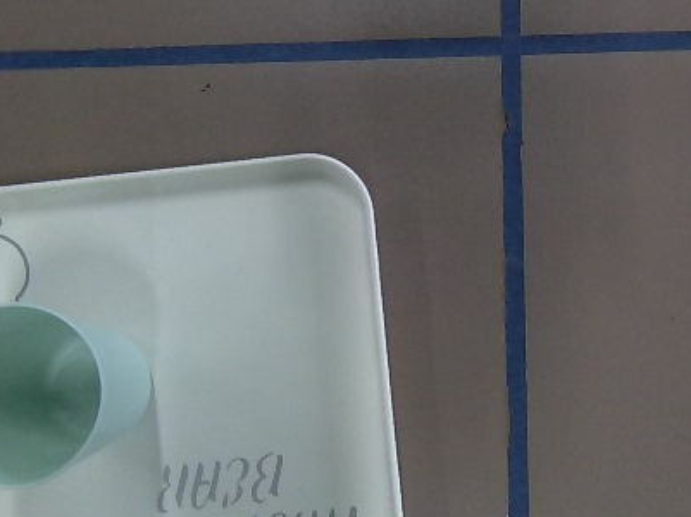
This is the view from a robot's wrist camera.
Measured from the camera, the spot at pixel column 297, row 361 is four hundred six millimetres away.
Measured from the camera, the spot at pixel column 471, row 462 is three hundred ninety-one millimetres away.
Measured from the camera, the spot at pixel column 350, row 214 is four hundred nine millimetres away.
Measured from the camera, the spot at pixel column 648, row 130 is three hundred ninety-nine millimetres away.
Measured from the camera, the spot at pixel column 61, row 114 is four hundred thirty-seven millimetres away.
Measured from the camera, the spot at pixel column 45, row 414 is four hundred twelve millimetres away.
The spot at pixel column 628, row 300 has a depth from the camera of three hundred ninety-one millimetres.
The Euclidean distance from the spot at pixel column 61, row 114 to the spot at pixel column 350, row 214 measures one hundred sixty-three millimetres.
